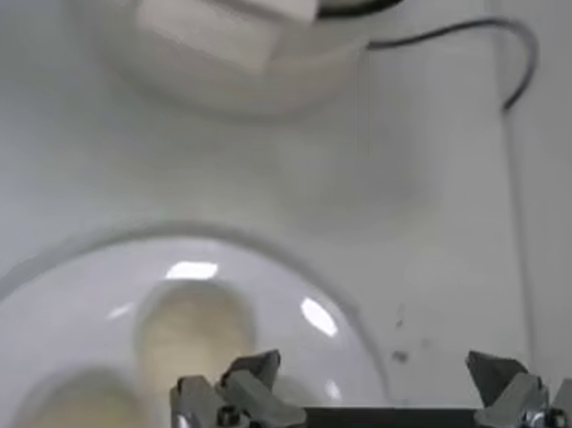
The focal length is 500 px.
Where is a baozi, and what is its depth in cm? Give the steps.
Position in the image: (194, 338)
Edge pixels: (135, 346), (251, 312)
Size in the image = √((251 - 135)² + (346 - 312)²) = 121 px
True size ≈ 8.5 cm
Depth = focal length · true size / size in the image = 500 · 8.5 / 121 = 35.1 cm
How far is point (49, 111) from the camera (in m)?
0.377
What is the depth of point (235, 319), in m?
0.378
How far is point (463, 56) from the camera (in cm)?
56.3
